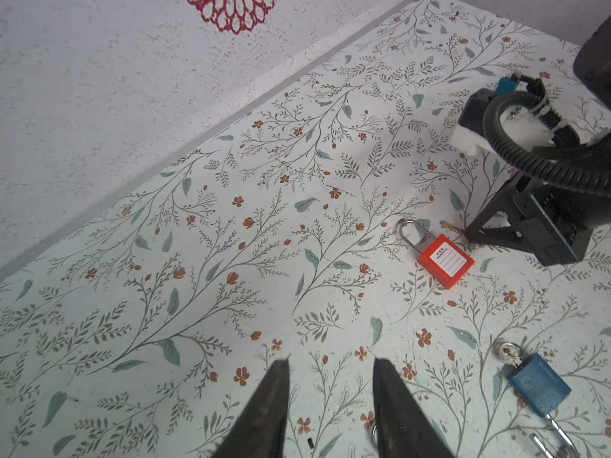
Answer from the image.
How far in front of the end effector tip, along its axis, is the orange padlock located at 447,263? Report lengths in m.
0.173
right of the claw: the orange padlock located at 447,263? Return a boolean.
true
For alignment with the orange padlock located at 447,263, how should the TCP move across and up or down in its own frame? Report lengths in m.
0.133 to the right, 0.073 down
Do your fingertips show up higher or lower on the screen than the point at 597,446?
higher
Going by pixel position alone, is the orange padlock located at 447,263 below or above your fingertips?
above
